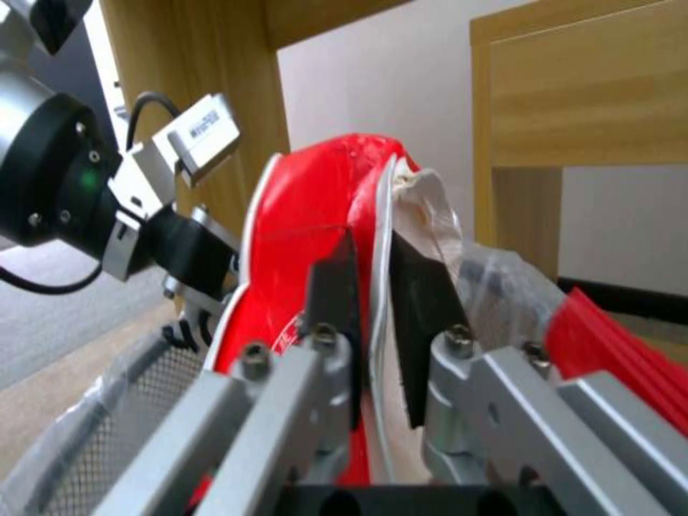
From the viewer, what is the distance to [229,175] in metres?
0.801

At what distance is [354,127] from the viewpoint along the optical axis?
1097mm
